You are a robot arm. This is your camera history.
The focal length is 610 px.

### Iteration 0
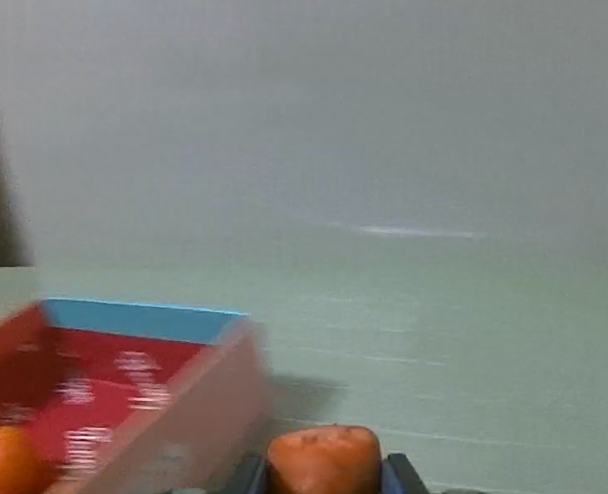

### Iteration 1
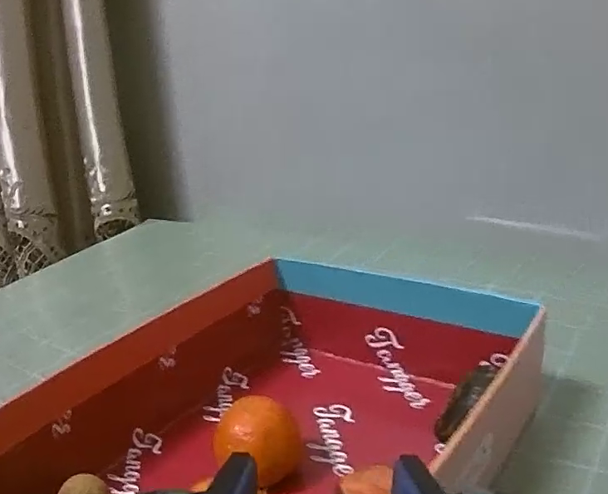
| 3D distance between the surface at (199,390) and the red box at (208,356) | 1.9 cm |
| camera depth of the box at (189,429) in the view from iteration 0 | 25.6 cm |
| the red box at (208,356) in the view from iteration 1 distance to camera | 33.0 cm |
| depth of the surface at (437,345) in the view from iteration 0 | 36.4 cm |
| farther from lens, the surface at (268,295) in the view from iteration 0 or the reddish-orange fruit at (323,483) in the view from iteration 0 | the surface at (268,295) in the view from iteration 0 |
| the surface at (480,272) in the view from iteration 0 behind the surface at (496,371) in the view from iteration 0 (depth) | 13.3 cm |
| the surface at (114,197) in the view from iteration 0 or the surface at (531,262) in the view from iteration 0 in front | the surface at (531,262) in the view from iteration 0 |
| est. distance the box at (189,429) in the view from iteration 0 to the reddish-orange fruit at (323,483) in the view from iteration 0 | 15.0 cm |
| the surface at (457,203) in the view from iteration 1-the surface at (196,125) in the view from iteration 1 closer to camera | the surface at (457,203) in the view from iteration 1 |
